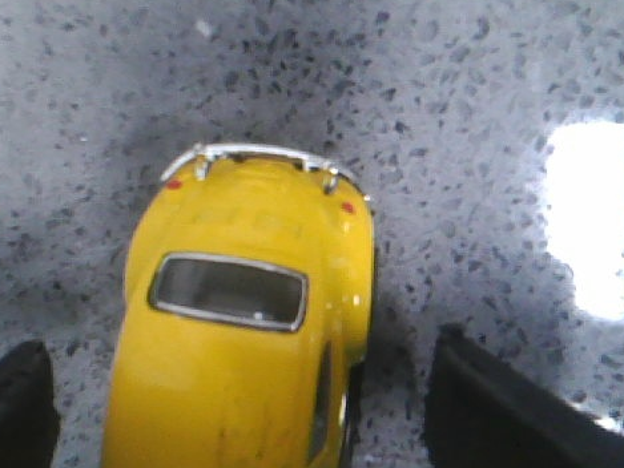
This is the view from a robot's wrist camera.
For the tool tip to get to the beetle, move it 0.000 m right, 0.018 m up and 0.019 m back.
